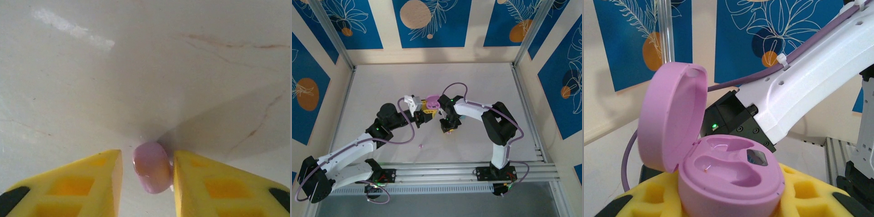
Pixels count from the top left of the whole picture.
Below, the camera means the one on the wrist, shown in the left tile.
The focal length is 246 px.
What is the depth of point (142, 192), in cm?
11.9
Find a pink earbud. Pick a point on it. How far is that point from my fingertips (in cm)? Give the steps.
Where the fingertips would meet: pixel (147, 161), depth ≈ 9.4 cm
Pink earbud: pixel (152, 168), depth ≈ 9.1 cm
Forward = object depth - fingertip depth = 9.1 - 9.4 = -0.3 cm
Right of the fingertips ≈ 0.2 cm
Down from the fingertips ≈ 0.1 cm
Total distance = √(forward² + right² + down²) = √((-0.3)² + 0.2² + 0.1²) = 0.4 cm
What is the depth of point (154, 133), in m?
0.098
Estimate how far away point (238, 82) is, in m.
0.080
